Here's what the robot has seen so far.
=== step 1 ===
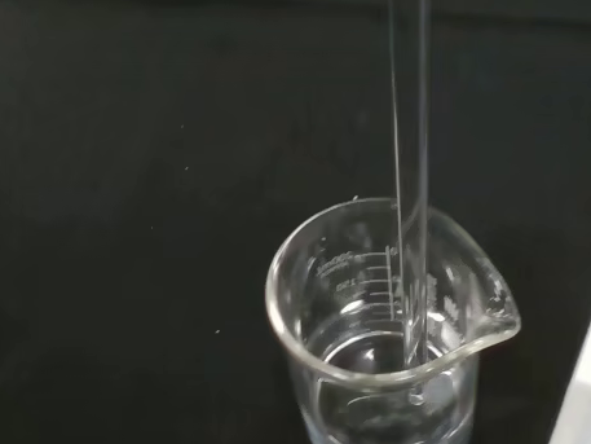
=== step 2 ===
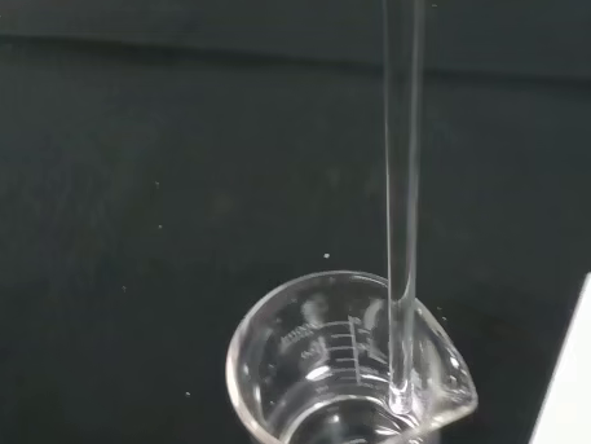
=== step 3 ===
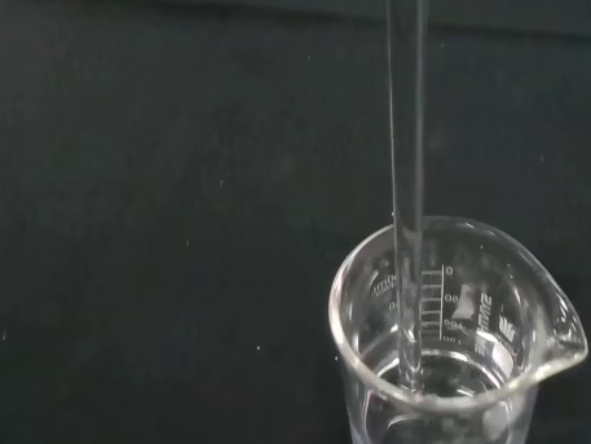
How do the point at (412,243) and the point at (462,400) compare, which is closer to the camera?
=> the point at (462,400)
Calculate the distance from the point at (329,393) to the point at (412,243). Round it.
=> ~0.10 m
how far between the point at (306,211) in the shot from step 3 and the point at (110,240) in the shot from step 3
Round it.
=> ~0.10 m
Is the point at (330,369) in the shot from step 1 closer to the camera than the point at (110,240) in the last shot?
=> yes
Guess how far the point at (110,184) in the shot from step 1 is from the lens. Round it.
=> ~0.41 m
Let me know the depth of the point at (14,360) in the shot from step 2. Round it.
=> ~0.37 m
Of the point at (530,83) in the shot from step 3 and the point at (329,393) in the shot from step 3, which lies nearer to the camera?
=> the point at (329,393) in the shot from step 3
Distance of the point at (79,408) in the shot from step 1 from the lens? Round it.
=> ~0.33 m
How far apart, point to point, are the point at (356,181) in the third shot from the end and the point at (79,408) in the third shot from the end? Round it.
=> ~0.17 m
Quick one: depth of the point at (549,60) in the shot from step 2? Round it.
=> ~0.46 m
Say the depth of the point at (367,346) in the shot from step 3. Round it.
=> ~0.28 m
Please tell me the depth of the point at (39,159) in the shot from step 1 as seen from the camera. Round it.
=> ~0.43 m
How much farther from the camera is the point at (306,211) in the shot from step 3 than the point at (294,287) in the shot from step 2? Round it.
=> 0.13 m
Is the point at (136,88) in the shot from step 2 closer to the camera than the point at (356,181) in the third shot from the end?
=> no
